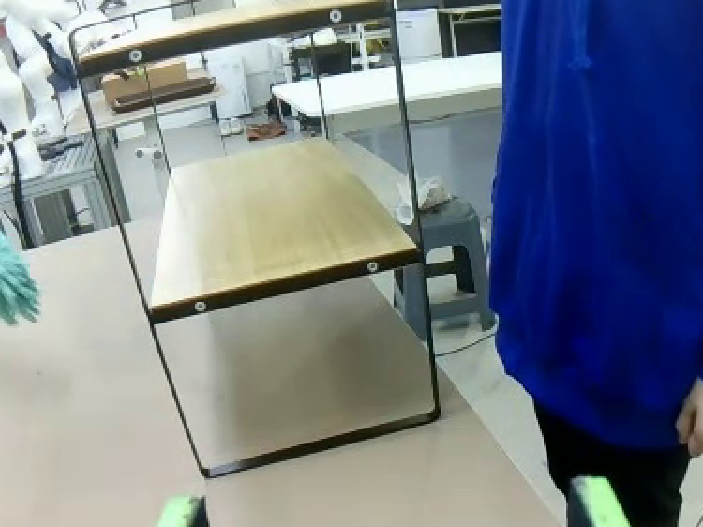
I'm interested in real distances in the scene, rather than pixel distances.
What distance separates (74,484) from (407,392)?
1.035ft

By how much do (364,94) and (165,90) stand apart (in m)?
0.86

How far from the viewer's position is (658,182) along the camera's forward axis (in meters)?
0.53

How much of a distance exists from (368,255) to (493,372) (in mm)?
1734

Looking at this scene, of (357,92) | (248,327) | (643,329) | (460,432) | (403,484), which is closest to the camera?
(403,484)

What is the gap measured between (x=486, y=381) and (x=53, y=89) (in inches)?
81.33

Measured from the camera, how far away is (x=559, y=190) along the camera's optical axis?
623 millimetres

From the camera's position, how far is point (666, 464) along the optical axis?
703 mm

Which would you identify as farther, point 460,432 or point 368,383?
point 368,383

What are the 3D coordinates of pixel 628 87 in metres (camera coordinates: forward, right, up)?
(0.514, 0.228, 0.148)

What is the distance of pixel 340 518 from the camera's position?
47.3 cm

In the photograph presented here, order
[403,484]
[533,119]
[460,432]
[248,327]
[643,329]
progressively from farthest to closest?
[248,327] > [533,119] > [643,329] > [460,432] > [403,484]

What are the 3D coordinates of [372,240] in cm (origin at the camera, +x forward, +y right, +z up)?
(52.0, 1.6, 1.7)

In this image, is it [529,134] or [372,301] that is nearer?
[529,134]

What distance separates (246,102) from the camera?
6.19 metres

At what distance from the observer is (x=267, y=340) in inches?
28.77

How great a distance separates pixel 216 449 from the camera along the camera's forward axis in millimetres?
568

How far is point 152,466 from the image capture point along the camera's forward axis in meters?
0.56

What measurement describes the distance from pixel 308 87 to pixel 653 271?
1.80 meters

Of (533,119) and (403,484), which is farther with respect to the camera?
(533,119)

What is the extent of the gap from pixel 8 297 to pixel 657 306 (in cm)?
63.6

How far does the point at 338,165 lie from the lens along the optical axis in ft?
2.36

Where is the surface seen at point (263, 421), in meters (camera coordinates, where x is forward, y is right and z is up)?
(0.598, -0.080, -0.142)
